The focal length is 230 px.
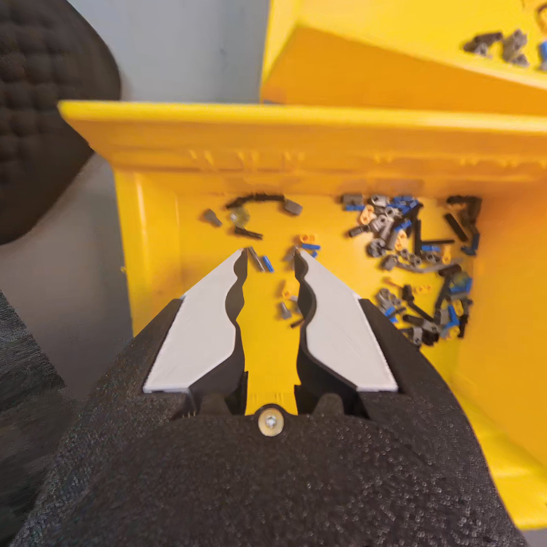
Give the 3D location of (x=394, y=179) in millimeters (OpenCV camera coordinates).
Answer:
(80, -62, 151)

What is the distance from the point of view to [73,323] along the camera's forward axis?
198 millimetres

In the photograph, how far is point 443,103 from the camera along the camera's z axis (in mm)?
113

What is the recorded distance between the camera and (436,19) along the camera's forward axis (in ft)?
0.559

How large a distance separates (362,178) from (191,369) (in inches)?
5.78

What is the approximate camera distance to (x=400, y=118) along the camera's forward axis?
0.091 metres

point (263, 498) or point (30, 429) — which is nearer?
point (263, 498)

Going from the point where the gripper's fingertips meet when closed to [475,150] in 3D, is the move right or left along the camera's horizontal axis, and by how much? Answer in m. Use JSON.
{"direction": "right", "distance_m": 0.099}

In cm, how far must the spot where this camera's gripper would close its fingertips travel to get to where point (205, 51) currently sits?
15.8

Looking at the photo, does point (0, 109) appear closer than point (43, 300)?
Yes

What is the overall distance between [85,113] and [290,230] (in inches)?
5.49

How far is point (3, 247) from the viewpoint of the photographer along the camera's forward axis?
0.183 m

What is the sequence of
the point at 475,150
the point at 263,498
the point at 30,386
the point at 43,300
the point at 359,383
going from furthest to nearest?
the point at 30,386
the point at 43,300
the point at 475,150
the point at 359,383
the point at 263,498

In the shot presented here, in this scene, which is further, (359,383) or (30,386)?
(30,386)

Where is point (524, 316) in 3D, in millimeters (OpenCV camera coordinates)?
(188, 32, 172)

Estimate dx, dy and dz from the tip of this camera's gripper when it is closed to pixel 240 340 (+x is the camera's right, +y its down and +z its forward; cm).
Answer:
(-1.1, 3.7, -7.5)

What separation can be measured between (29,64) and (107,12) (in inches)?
2.55

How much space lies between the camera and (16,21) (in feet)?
0.468

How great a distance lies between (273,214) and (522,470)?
256mm

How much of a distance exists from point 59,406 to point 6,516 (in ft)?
2.037

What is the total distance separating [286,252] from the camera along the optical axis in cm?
19.6

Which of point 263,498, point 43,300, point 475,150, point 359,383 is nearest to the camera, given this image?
point 263,498

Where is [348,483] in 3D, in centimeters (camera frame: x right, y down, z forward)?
(1.4, 3.9, 4.3)

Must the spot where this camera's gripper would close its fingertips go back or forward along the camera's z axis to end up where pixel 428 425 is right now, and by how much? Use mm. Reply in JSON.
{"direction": "back", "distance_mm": 98}

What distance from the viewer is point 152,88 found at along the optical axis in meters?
0.171

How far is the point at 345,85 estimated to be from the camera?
0.379 ft

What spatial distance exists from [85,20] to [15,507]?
184.7 centimetres
